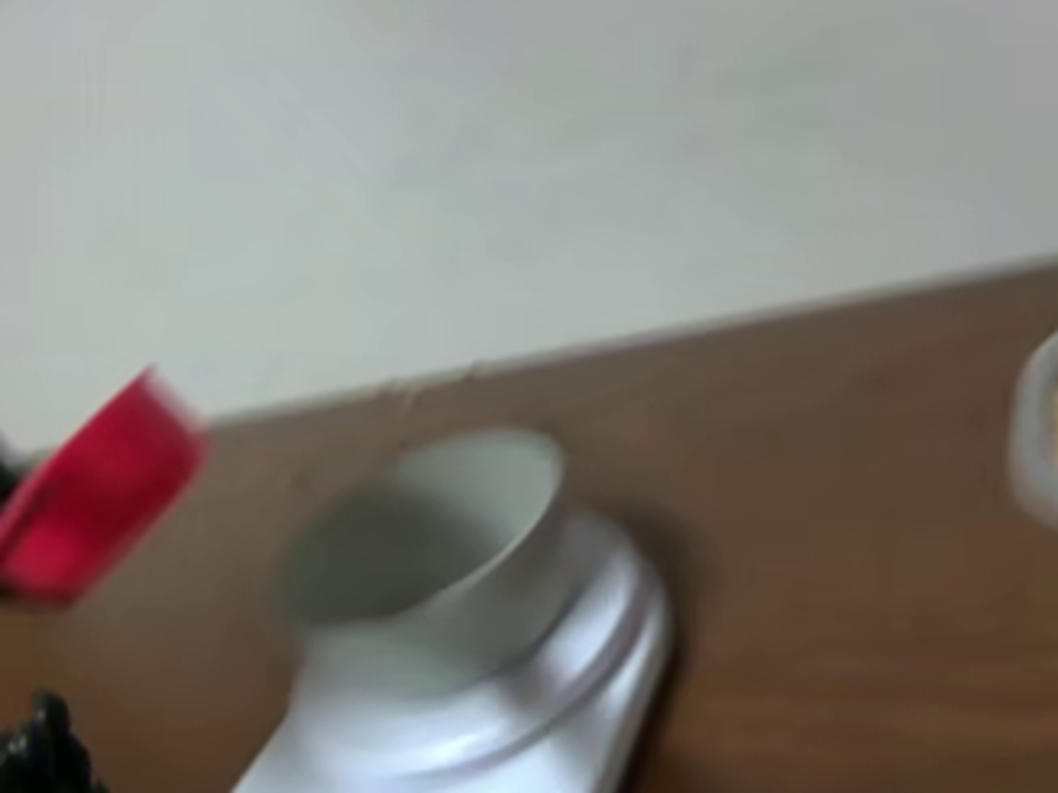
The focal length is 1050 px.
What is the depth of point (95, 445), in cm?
26.1
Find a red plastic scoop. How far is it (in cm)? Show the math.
Position in the image: (101, 487)
Edges: (16, 491), (98, 574)
Apparent span = sqrt((98 - 16)**2 + (574 - 491)**2) = 117 px
Real span ~ 2.9 cm
Distance = focal length * real span / apparent span = 1050 * 2.9 / 117 = 26.0 cm
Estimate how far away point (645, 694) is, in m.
0.378
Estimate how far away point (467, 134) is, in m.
0.648
